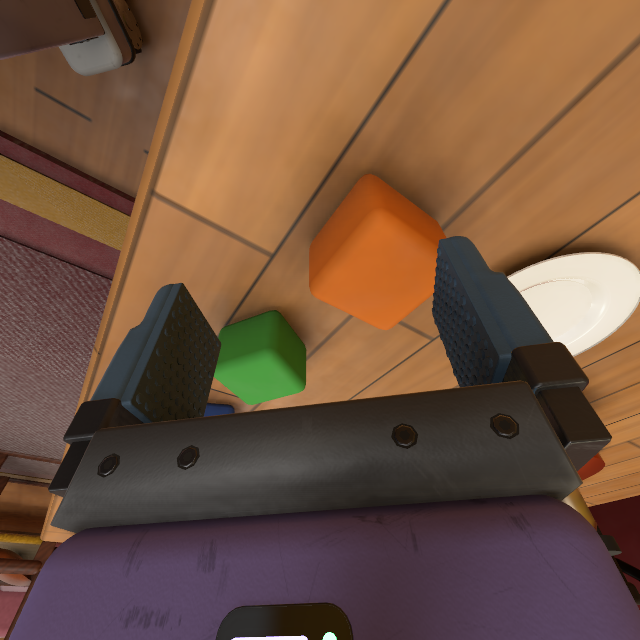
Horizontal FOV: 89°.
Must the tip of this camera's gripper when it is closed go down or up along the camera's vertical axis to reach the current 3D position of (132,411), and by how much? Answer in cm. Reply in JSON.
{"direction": "down", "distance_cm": 3.4}

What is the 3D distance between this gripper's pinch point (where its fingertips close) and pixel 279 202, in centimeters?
11.2

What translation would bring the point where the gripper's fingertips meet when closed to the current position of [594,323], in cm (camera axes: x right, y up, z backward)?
(25.1, -1.2, -16.1)

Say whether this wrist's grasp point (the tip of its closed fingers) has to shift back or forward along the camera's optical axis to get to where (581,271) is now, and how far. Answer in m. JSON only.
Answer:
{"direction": "forward", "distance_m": 0.117}

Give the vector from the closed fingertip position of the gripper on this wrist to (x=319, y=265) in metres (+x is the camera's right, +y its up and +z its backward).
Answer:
(0.002, 0.025, -0.067)

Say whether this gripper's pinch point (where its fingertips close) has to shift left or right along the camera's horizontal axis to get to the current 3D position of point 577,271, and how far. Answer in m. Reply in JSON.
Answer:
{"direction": "right", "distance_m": 0.200}

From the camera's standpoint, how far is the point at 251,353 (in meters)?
0.254

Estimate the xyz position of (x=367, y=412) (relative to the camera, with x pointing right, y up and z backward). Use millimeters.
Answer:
(10, -19, -65)

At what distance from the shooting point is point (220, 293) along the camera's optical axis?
0.272 m

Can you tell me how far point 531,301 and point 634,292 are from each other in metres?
0.077

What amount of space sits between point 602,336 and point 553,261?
0.127 meters

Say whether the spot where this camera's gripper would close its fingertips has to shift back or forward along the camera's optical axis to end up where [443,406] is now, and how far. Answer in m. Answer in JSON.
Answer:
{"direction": "back", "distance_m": 0.068}

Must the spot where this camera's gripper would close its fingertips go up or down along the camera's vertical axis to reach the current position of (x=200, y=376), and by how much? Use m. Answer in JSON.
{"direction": "down", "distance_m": 0.031}

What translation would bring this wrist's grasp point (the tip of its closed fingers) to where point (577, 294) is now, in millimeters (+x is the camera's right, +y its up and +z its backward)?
(221, 13, -143)

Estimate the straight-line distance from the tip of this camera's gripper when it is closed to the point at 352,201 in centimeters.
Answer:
9.1

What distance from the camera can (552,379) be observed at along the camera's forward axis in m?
0.068

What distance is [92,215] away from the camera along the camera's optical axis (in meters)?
1.006

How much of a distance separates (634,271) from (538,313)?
0.069 metres

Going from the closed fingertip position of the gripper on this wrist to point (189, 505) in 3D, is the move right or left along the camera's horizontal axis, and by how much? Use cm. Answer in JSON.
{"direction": "left", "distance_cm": 2.2}

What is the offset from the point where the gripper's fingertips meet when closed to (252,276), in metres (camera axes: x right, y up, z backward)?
(-0.052, 0.026, -0.129)
